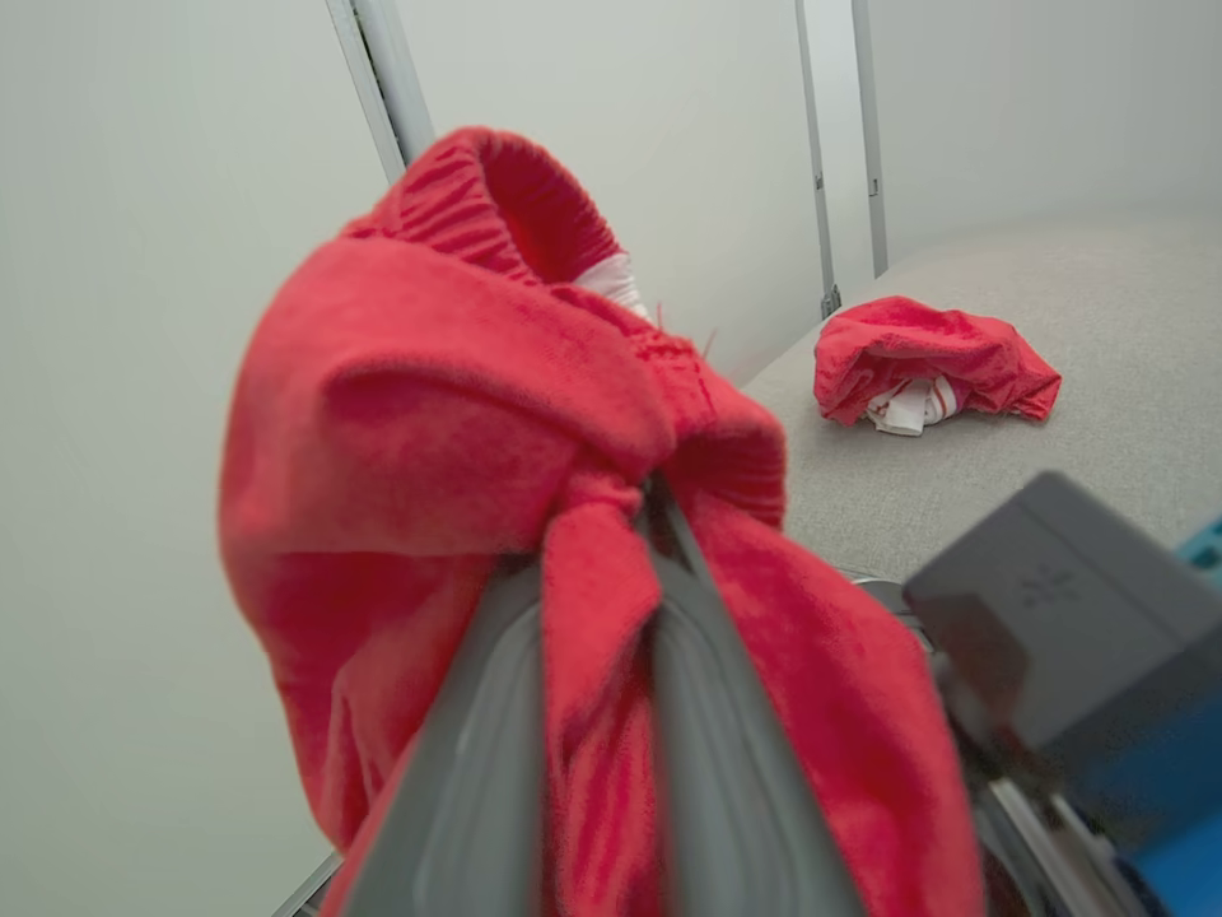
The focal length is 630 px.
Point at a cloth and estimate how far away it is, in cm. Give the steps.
Location: (890, 341)
Edge pixels: (817, 362), (1038, 356)
Size in pixels = sqrt((1038 - 817)^2 + (362 - 356)^2) = 221 px
Actual size: about 18.0 cm
Depth = focal length * actual size / size in pixels = 630 * 18.0 / 221 = 51.3 cm
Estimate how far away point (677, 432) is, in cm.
8.5
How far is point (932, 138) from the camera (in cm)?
115.8
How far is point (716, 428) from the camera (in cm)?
8.6
